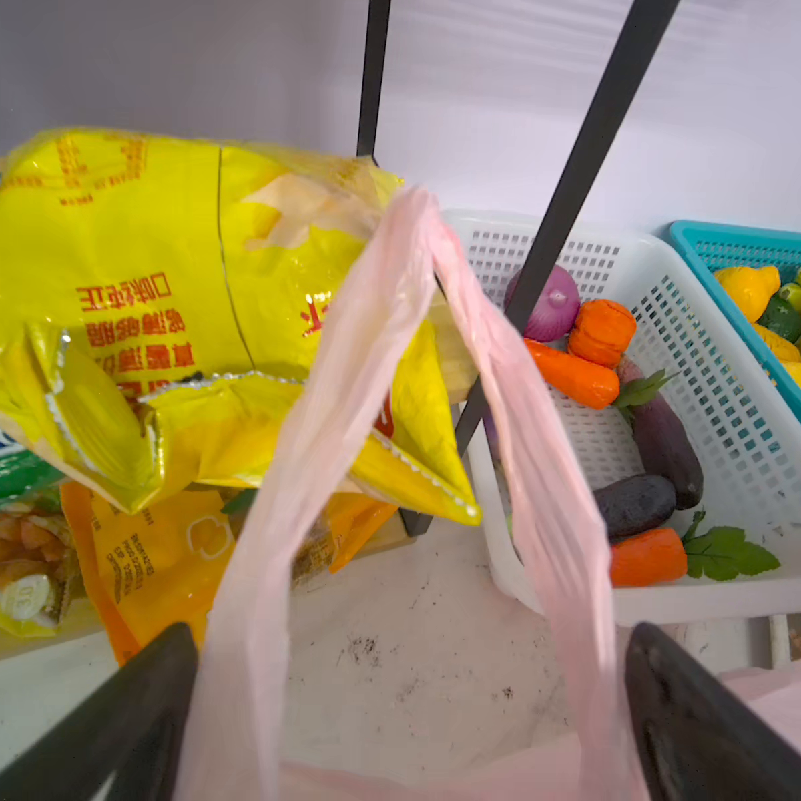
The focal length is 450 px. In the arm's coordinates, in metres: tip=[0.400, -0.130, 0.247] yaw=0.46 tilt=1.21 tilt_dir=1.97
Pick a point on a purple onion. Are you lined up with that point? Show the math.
Purple onion: pixel (555, 312)
Where the gripper would land, going straight down: (346, 772)
Error right in the image ≈ 0.163 m
Error up in the image ≈ 0.321 m
Image right, in the arm's axes = (cos(yaw), sin(yaw)) = (cos(0.46), sin(0.46)) = (0.896, 0.444)
Image up, in the arm's axes = (-sin(yaw), cos(yaw)) = (-0.444, 0.896)
Move = error right × image right + error up × image up = 0.163 × (0.896, 0.444) + 0.321 × (-0.444, 0.896) = (0.004, 0.360) m
Target = tip + move = (0.400, -0.130) + (0.004, 0.360) = (0.404, 0.230) m
Length of the move = √(0.004² + 0.360²) = 0.360 m
Lined up (within 0.02 m)? 0.360 ≥ 0.02, so no
